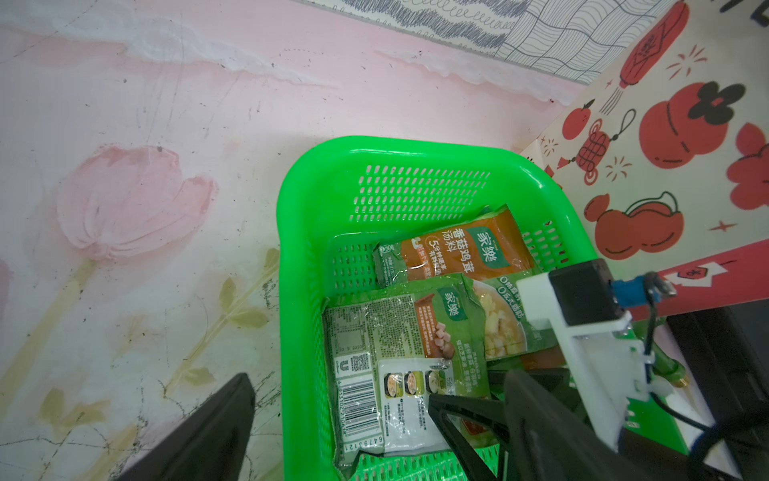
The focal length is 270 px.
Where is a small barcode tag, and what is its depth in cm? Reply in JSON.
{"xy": [359, 413], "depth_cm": 20.8}
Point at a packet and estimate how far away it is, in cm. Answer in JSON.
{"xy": [404, 334], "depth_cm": 23.0}
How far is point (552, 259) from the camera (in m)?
0.256
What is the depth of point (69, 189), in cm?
22.3
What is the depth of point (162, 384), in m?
0.194
